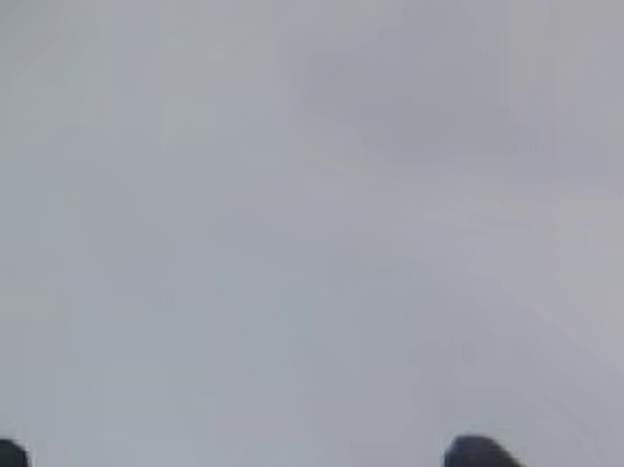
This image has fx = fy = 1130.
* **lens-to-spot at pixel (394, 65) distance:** 15.0 inches
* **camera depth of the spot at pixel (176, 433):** 13.3 inches
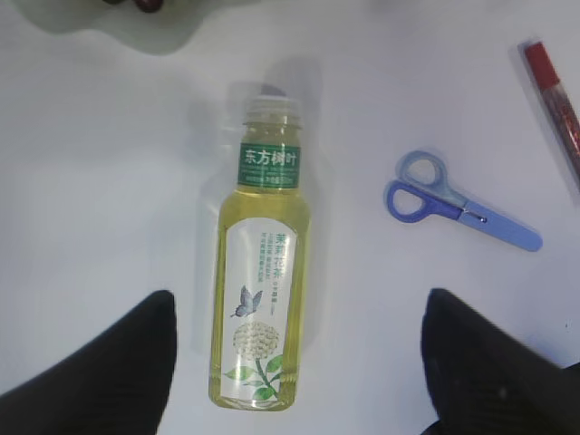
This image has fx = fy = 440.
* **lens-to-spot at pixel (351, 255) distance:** 13.5 inches
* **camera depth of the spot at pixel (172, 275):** 13.4 inches
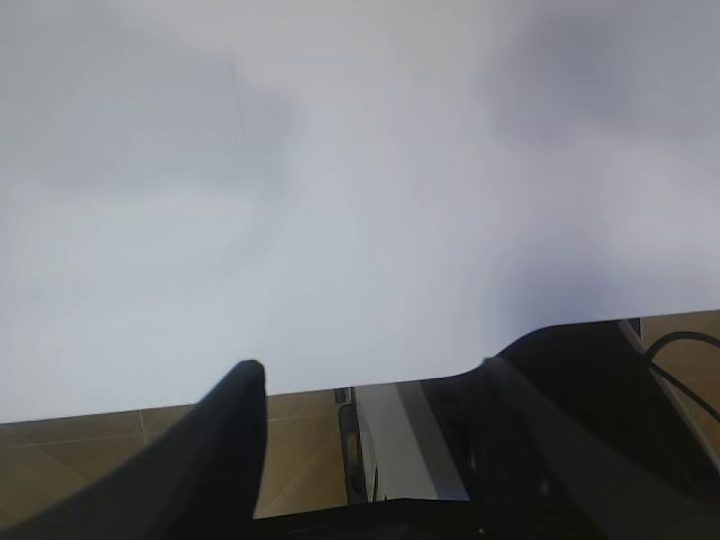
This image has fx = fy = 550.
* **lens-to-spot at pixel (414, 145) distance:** 11.6 inches
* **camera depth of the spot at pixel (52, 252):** 11.4 inches
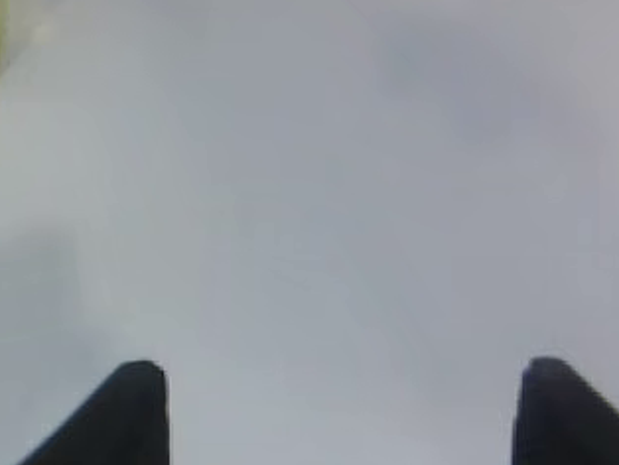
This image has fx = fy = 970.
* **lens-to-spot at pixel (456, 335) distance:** 13.9 inches
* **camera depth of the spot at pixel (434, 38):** 14.7 inches
